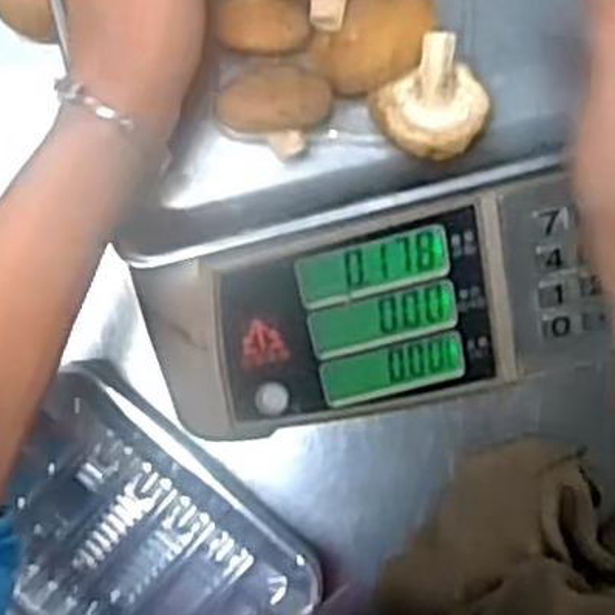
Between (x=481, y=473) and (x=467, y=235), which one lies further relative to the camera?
(x=481, y=473)

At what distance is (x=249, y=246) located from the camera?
1.592 feet

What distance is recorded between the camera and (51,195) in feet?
1.227

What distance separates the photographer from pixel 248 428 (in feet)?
1.763

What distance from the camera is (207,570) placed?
0.533 m

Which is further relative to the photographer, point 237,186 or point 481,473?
point 481,473

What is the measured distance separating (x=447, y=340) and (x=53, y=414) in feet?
0.674

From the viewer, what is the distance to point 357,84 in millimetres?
435

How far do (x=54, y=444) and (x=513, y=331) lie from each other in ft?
0.790

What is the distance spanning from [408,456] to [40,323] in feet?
0.855

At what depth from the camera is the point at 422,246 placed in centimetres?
51.0

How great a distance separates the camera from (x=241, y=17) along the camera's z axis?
0.433m

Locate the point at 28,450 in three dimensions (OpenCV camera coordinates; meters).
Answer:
(-0.144, 0.074, 0.531)

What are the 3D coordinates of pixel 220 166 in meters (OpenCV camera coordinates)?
(-0.039, -0.063, 0.466)

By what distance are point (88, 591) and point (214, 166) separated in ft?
0.761

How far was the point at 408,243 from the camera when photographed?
0.510 m

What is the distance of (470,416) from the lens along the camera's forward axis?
572 mm

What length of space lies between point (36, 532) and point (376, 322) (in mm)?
206

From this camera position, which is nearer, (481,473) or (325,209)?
(325,209)

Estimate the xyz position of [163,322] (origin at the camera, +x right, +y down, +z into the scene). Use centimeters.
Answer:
(-7.1, 0.7, 50.7)

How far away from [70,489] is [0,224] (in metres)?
0.206
